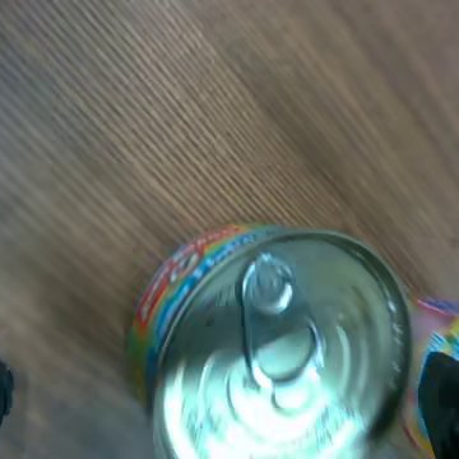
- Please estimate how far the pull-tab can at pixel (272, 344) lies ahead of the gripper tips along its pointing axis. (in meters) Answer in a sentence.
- The fingertips would draw even with the pull-tab can at pixel (272, 344) after a forward move of 0.009 m.
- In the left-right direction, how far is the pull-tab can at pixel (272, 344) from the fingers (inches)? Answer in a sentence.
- Lining my fingers up with the pull-tab can at pixel (272, 344) takes a sideways move of 0.6 in right.
